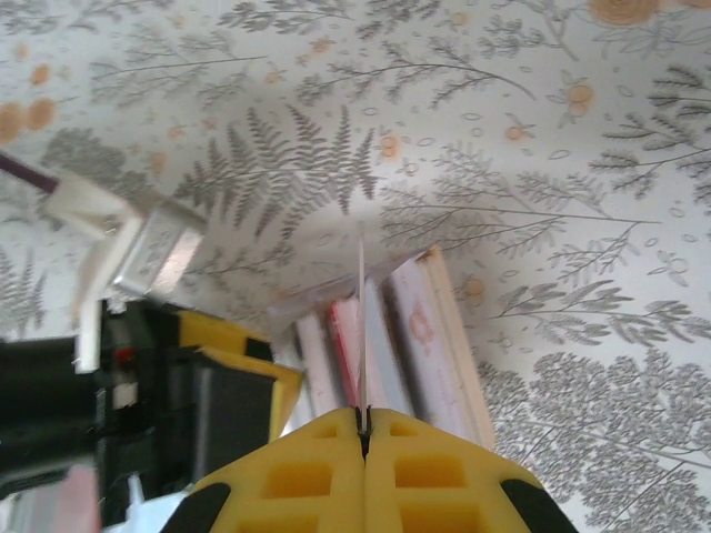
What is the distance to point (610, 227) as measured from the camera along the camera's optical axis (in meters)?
0.243

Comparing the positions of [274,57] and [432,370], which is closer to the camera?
[432,370]

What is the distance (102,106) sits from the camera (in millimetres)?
360

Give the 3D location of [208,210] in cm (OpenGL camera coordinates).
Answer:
(-11.0, 4.1, -31.7)

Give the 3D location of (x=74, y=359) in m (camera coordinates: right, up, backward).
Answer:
(-0.119, -0.039, -0.180)

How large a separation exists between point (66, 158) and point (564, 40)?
39.1 cm

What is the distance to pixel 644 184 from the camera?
241 millimetres

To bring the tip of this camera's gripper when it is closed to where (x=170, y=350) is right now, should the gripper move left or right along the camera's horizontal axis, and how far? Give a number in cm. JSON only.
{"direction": "left", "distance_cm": 8.3}

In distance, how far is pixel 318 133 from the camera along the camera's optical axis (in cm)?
30.1

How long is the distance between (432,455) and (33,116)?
46.3 centimetres

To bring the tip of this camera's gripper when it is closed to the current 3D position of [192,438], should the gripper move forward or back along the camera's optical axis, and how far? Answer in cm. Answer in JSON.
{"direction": "forward", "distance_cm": 9.4}

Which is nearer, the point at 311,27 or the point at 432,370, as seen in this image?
the point at 432,370

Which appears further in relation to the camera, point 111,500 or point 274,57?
point 274,57

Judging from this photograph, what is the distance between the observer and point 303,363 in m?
0.233

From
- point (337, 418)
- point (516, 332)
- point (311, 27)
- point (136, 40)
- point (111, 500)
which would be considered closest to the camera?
point (337, 418)

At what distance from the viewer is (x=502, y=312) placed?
0.252 meters

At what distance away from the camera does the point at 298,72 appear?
12.30 inches

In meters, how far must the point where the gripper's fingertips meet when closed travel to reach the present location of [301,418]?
0.158

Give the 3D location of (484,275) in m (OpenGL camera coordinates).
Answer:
(0.075, -0.006, -0.258)

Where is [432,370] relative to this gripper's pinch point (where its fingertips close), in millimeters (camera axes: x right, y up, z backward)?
(32, -11, -99)

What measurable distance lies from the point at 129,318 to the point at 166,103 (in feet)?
0.682

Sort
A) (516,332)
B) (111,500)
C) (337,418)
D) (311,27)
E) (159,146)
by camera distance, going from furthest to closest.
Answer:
1. (159,146)
2. (311,27)
3. (516,332)
4. (111,500)
5. (337,418)

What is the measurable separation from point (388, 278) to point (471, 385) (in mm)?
62

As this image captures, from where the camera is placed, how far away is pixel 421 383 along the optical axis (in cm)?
19.7

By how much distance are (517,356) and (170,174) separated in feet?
0.910

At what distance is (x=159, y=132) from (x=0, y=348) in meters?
0.216

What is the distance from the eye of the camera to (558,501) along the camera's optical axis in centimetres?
23.1
